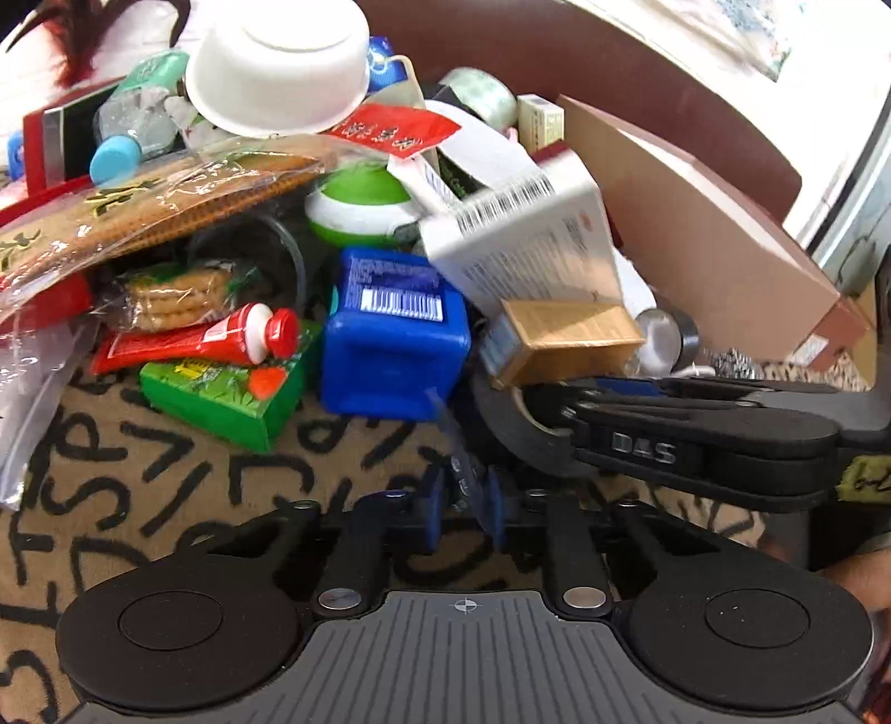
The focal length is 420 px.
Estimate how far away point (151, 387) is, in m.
0.133
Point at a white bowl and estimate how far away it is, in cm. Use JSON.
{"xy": [279, 67], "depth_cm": 14.7}
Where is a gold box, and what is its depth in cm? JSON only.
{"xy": [563, 340], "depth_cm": 16.5}
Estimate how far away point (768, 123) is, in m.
0.503
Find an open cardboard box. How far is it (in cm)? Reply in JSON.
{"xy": [696, 223], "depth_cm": 26.2}
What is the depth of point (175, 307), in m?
0.133
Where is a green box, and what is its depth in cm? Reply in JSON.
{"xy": [223, 401], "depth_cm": 13.2}
